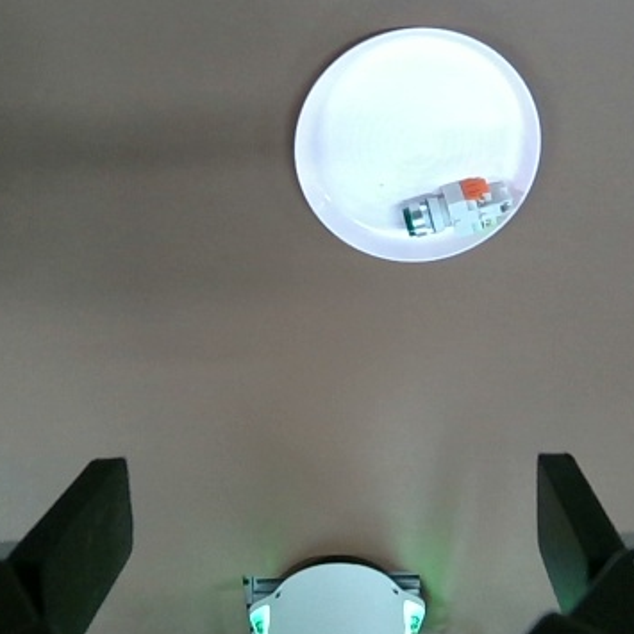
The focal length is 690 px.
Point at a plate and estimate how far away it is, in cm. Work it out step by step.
Position in the image: (420, 108)
Edge pixels: (310, 91), (524, 198)
Size in pixels = √((524 − 310)² + (198 − 91)²) = 239 px
Real size ≈ 18.5 cm
Depth = focal length × real size ÷ size in pixels = 690 × 18.5 ÷ 239 = 53.4 cm
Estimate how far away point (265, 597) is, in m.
0.739
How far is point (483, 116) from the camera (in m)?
0.525
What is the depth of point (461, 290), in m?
0.593
